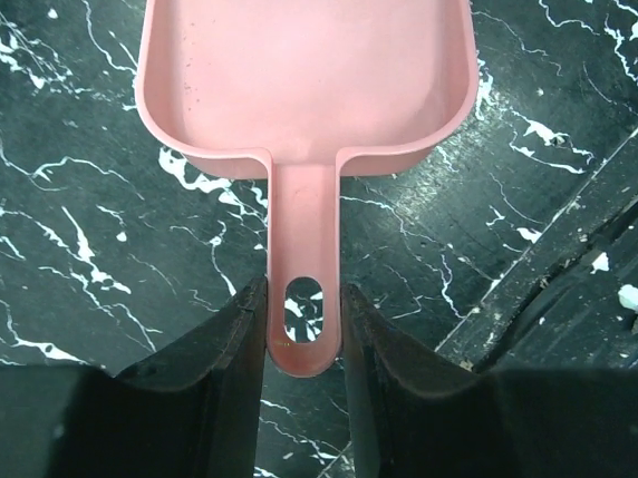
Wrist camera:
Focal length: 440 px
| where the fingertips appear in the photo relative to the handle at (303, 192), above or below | below |
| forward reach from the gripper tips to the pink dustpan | 82 mm |
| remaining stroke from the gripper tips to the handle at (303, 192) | 31 mm |
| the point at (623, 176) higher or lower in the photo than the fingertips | higher |
